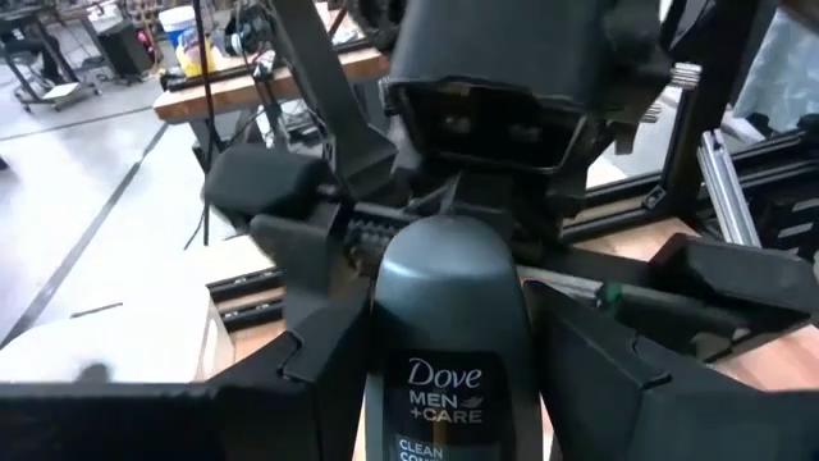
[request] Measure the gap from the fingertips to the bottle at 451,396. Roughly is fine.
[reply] ~3 cm
